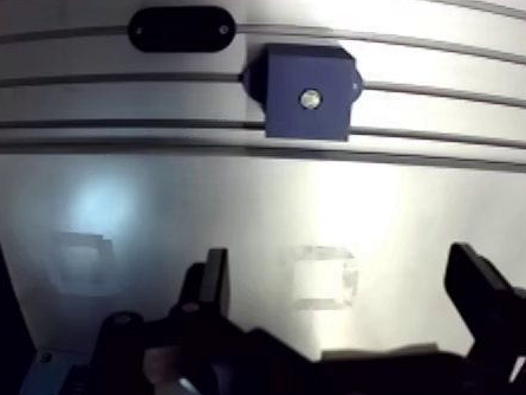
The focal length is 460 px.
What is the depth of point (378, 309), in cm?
57.1
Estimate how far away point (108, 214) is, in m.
0.50
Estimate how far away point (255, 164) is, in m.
0.47
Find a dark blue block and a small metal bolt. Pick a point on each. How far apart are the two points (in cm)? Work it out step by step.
Dark blue block: pixel (307, 68), depth ≈ 36.4 cm
Small metal bolt: pixel (311, 98), depth ≈ 37.7 cm
Offset across the image ≈ 2.4 cm
Depth offset = 37.7 − 36.4 = 1.3 cm
Straight-line distance = √(offset across the image² + depth offset²) = √(2.4² + 1.3²) = 2.7 cm
